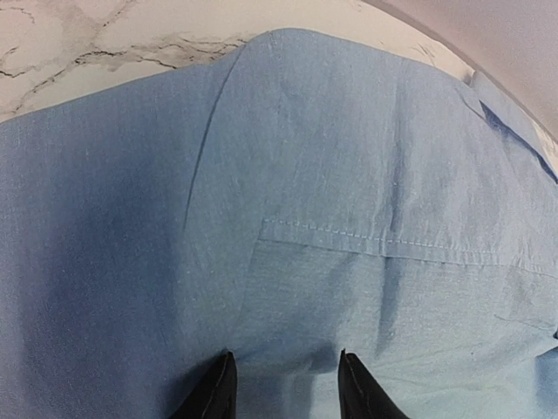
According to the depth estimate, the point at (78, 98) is 80 mm from the camera.
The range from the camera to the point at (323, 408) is 105 mm.
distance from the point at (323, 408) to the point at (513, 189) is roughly 207 mm
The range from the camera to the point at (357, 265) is 118 mm.
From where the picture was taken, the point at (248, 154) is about 105 mm away.
